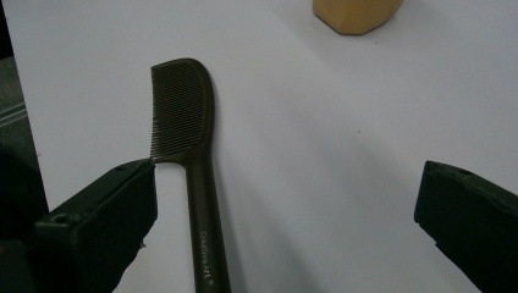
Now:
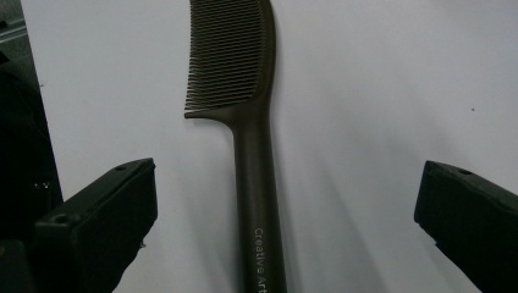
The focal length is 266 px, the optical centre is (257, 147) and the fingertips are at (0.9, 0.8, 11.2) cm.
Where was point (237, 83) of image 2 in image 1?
[187, 135]
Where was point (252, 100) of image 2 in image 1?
[198, 145]
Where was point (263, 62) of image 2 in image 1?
[205, 118]
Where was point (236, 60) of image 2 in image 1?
[185, 119]
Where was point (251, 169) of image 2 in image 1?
[198, 192]
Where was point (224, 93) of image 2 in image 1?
[178, 142]
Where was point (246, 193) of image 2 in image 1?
[194, 209]
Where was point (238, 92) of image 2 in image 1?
[188, 140]
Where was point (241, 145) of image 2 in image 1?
[190, 176]
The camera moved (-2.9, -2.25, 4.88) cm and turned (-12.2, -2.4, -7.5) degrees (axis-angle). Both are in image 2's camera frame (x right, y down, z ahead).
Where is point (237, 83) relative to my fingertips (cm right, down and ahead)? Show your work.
Match in image 1: (187, 135)
Lens distortion: small
Without the rotation = (187, 135) rotated by (12.2, 2.4, 7.5) degrees = (202, 69)
Shift in x = 202 - 237 = -35 px
Pixels from centre = 202 - 257 = -55 px
Depth = (focal length × move right - pixels from centre × move ahead) / shift = (266 × (-2.9) - (-55) × 4.88) / (-35) = (-771.4 - (-268.4)) / (-35) = -503 / (-35) = 14.4 cm
Right of the camera = (x - centre x) × depth / focal length = (237 - 257) × 14.4 / 266 = -1.1 cm
Down from the camera = (y - centre y) × depth / focal length = (83 - 147) × 14.4 / 266 = -3.5 cm
Offset = (right, down, depth) - fingertips = (-1.1, -3.5, 14.4) - (0.9, 0.8, 11.2) = (-2.0, -4.3, 3.2) cm
Between the fingers? no
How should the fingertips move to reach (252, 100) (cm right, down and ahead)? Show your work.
Match in image 1: (198, 145)
Lens distortion: small
Without the rotation = (198, 145) rotated by (12.2, 2.4, 7.5) degrees = (213, 81)
Shift in x = 213 - 252 = -39 px
Pixels from centre = 213 - 257 = -44 px
Depth = (focal length × move right - pixels from centre × move ahead) / shift = (266 × (-2.9) - (-44) × 4.88) / (-39) = (-771.4 - (-214.72)) / (-39) = -556.68 / (-39) = 14.3 cm
Right of the camera = (x - centre x) × depth / focal length = (252 - 257) × 14.3 / 266 = -0.3 cm
Down from the camera = (y - centre y) × depth / focal length = (100 - 147) × 14.3 / 266 = -2.5 cm
Offset = (right, down, depth) - fingertips = (-0.3, -2.5, 14.3) - (0.9, 0.8, 11.2) = (-1.2, -3.3, 3.1) cm
Between the fingers? no
